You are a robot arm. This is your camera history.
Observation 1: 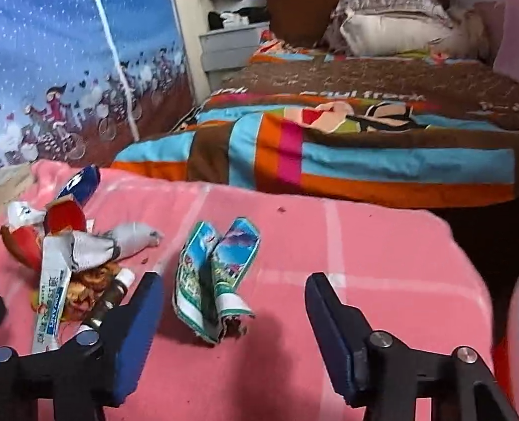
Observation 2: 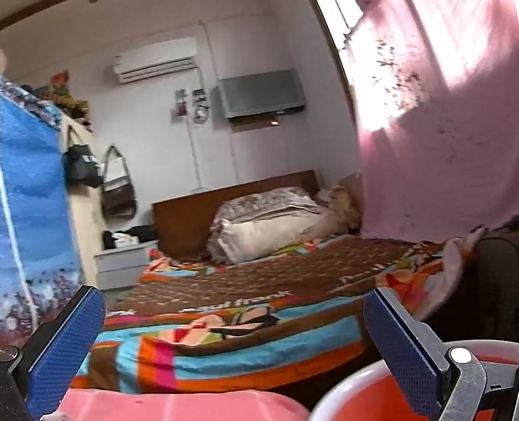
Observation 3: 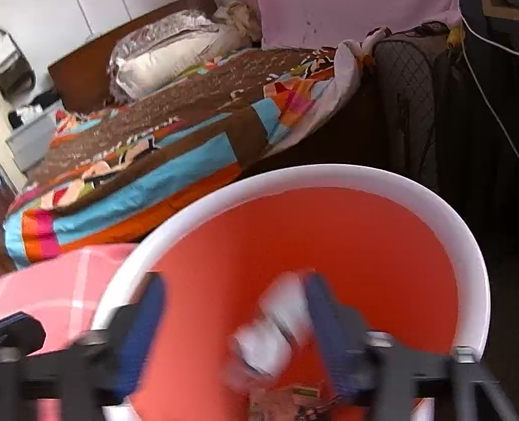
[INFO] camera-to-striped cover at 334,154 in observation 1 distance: 49 cm
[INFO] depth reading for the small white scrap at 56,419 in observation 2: 22 cm
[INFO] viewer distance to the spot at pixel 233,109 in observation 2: 257 cm
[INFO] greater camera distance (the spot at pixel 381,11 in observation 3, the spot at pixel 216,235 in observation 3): the spot at pixel 381,11 in observation 3
